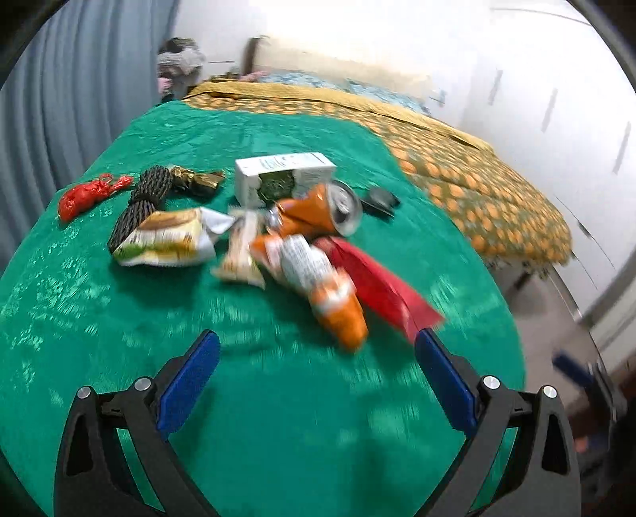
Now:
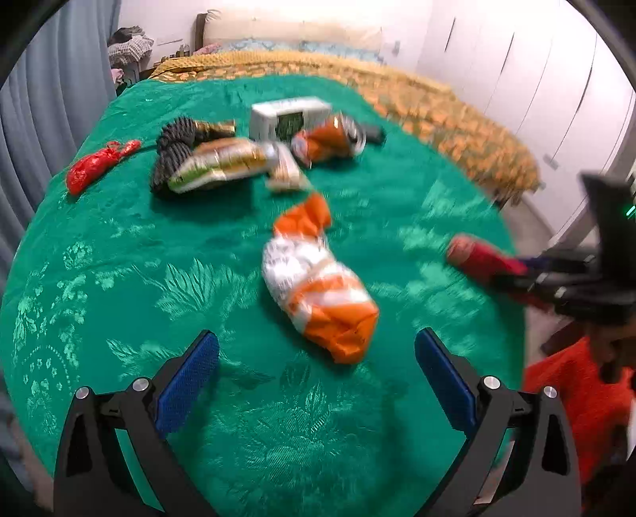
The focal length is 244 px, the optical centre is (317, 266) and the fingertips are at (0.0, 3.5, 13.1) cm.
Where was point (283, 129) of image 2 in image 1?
[267, 191]
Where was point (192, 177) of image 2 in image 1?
[131, 254]
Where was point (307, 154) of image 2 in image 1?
[281, 232]
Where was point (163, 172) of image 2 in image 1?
[117, 235]
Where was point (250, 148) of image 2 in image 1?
[184, 234]
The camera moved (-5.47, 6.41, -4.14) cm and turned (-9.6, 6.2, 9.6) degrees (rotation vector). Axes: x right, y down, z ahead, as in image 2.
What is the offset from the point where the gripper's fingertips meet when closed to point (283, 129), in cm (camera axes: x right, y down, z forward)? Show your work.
Match in image 1: (267, 191)
Lens distortion: noticeable, but triangulation still works here
Without the rotation = (267, 191) rotated by (9.6, -6.2, -9.6) degrees = (218, 153)
Disparity in x = 218 − 283 = -65 px
Pixels from centre = 218 − 317 = -99 px
Depth = (focal length × move right − pixels from centre × move ahead) ÷ disparity = (244 × (-5.47) − (-99) × (-4.14)) ÷ (-65) = (-1334.68 − 409.86) ÷ (-65) = -1744.54 ÷ (-65) = 26.8 cm
Right of the camera ≈ -4.3 cm
Down from the camera ≈ -17.1 cm
Offset = (right, down, depth) − fingertips = (-4.3, -17.1, 26.8) − (0.0, 3.5, 13.1) = (-4.3, -20.6, 13.7) cm
Is that point where the fingertips would close? no
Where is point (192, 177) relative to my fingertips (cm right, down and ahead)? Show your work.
Match in image 1: (131, 254)
Lens distortion: too large to triangulate
Depth by eye ≈ 16.7 cm
Right of the camera ≈ -9.9 cm
Down from the camera ≈ -7.1 cm
Offset = (right, down, depth) − fingertips = (-9.9, -7.1, 16.7) − (0.0, 3.5, 13.1) = (-9.9, -10.6, 3.6) cm
Is that point where the fingertips would close? no
